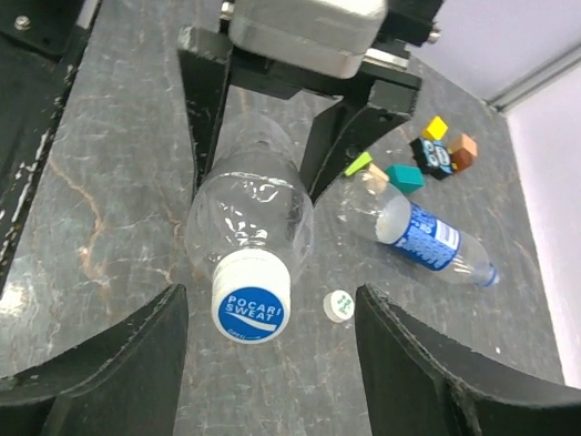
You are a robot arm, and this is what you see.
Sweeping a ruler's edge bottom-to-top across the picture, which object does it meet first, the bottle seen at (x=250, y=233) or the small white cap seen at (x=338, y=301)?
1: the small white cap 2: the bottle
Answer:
1
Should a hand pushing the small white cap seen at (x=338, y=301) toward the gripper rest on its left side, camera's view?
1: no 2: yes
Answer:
1
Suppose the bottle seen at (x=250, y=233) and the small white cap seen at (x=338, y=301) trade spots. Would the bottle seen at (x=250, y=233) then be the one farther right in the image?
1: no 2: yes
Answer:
2
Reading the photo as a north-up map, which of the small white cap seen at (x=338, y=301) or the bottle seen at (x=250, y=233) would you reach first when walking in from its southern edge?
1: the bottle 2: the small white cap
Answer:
2
